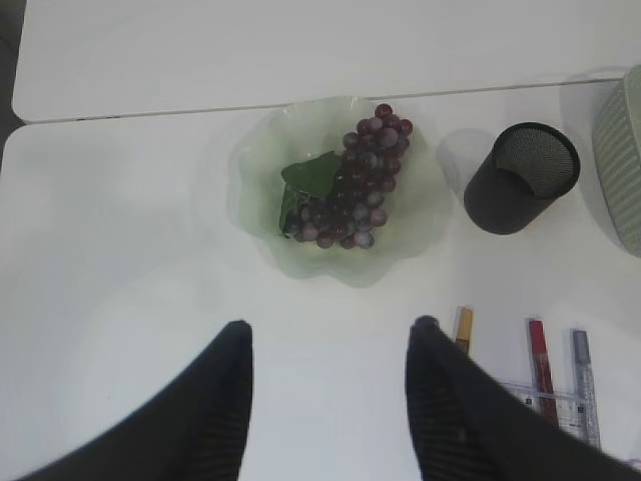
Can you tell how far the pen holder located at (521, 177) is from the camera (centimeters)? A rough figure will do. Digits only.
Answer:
57
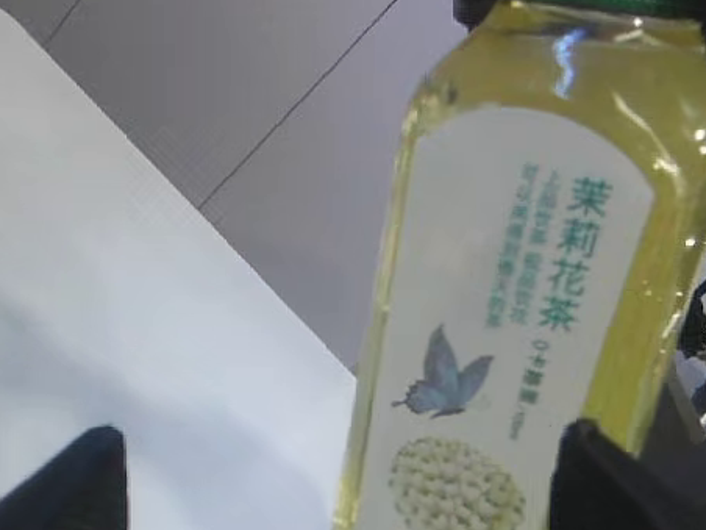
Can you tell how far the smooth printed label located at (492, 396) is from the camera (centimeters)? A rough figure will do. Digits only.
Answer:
14
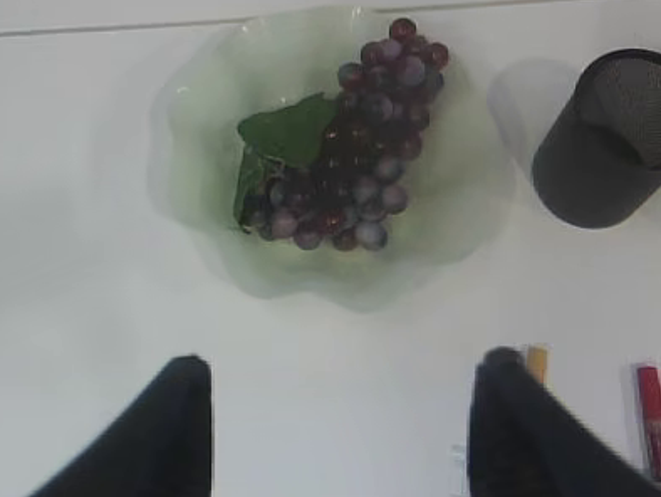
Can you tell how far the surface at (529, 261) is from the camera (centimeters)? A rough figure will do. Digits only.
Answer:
57
